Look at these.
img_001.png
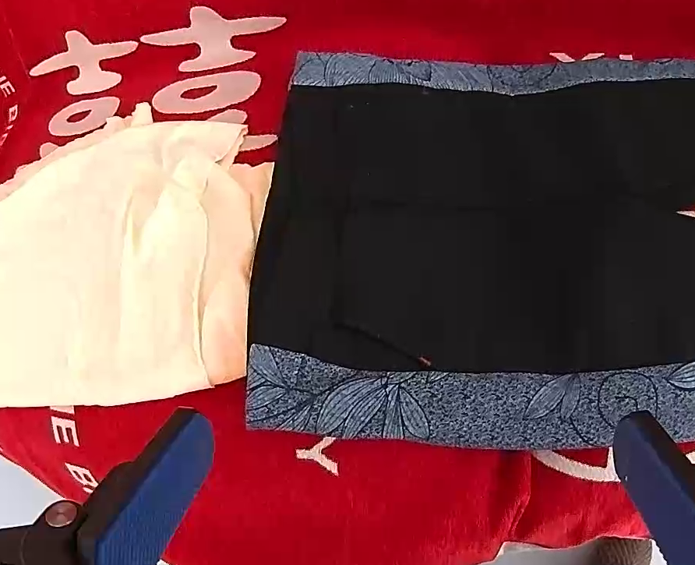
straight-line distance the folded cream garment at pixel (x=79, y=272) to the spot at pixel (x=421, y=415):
353 mm
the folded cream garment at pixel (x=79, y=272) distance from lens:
431 mm
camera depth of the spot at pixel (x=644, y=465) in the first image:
88 mm
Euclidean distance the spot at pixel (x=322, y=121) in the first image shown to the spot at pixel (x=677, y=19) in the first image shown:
414 mm
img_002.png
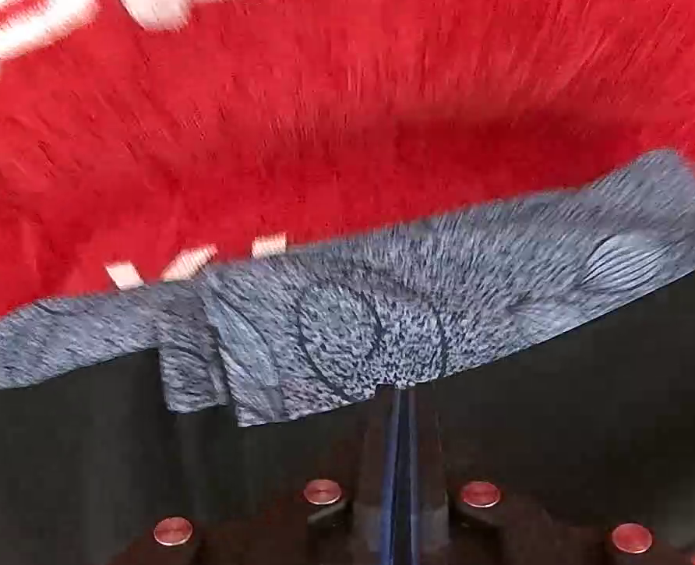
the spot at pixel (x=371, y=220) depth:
217 mm
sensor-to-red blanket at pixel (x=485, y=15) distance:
138 mm
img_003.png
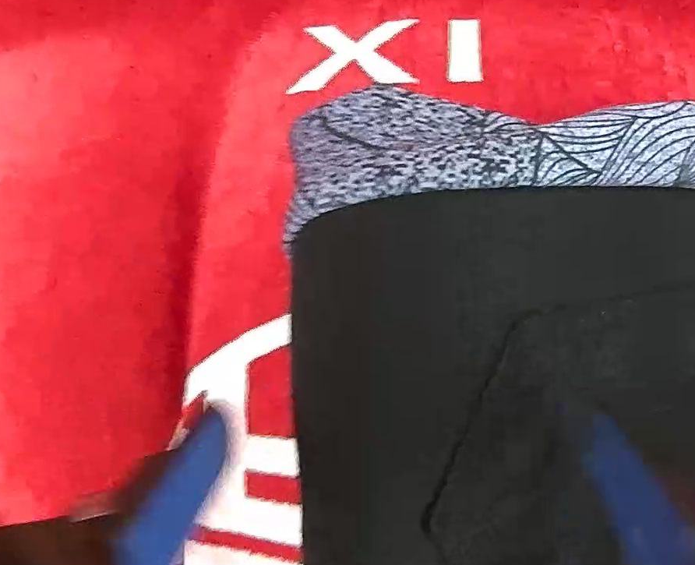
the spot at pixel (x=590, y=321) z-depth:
112 mm
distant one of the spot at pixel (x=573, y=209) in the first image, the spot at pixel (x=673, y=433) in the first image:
the spot at pixel (x=573, y=209) in the first image
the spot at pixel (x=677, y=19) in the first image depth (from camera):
383 mm
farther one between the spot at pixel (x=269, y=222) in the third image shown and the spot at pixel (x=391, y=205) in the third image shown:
the spot at pixel (x=269, y=222) in the third image shown
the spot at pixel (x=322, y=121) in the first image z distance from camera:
435 mm
